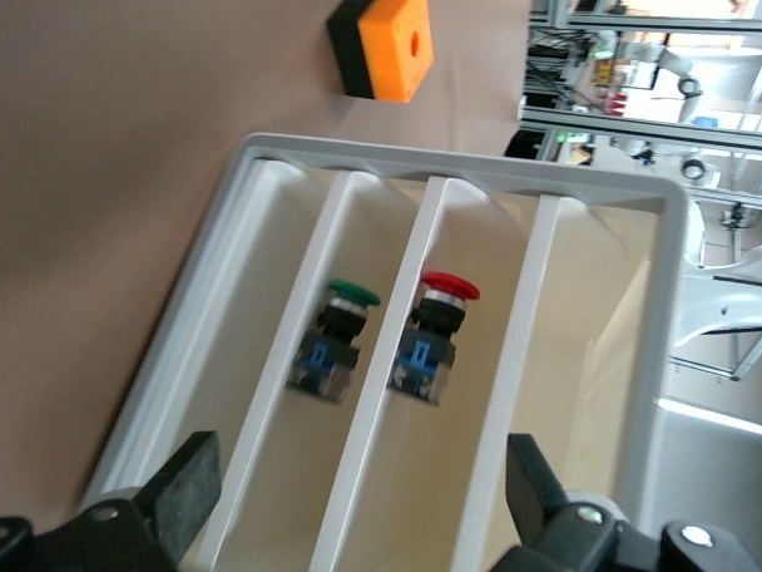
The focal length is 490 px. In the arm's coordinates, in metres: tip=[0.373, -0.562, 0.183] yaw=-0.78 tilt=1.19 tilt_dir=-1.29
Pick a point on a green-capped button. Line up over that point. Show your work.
Green-capped button: pixel (336, 341)
Spot straight below the gripper: (12, 324)
Gap right in the picture ≈ 0.114 m
Gap up in the picture ≈ -0.063 m
Picture right, in the arm's axes = (cos(yaw), sin(yaw)) = (cos(-0.78), sin(-0.78)) = (0.711, -0.703)
Picture up, in the arm's axes = (-sin(yaw), cos(yaw)) = (0.703, 0.711)
Move = gap right · picture right + gap up · picture up = 0.114 · (0.711, -0.703) + (-0.063) · (0.703, 0.711) = (0.037, -0.125) m
Target = tip + move = (0.373, -0.562) + (0.037, -0.125) = (0.410, -0.687) m
Length of the move = √(0.037² + (-0.125)²) = 0.130 m
Already lined up (within 0.02 m)? 0.130 ≥ 0.02, so no
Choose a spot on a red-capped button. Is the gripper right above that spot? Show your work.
Red-capped button: pixel (430, 336)
Spot straight below the gripper: (12, 324)
Gap right in the picture ≈ 0.115 m
Gap up in the picture ≈ -0.038 m
Picture right, in the arm's axes = (cos(yaw), sin(yaw)) = (cos(-0.78), sin(-0.78)) = (0.711, -0.703)
Picture up, in the arm's axes = (-sin(yaw), cos(yaw)) = (0.703, 0.711)
Move = gap right · picture right + gap up · picture up = 0.115 · (0.711, -0.703) + (-0.038) · (0.703, 0.711) = (0.055, -0.108) m
Target = tip + move = (0.373, -0.562) + (0.055, -0.108) = (0.428, -0.670) m
Length of the move = √(0.055² + (-0.108)²) = 0.121 m
Lined up (within 0.02 m)? 0.121 ≥ 0.02, so no
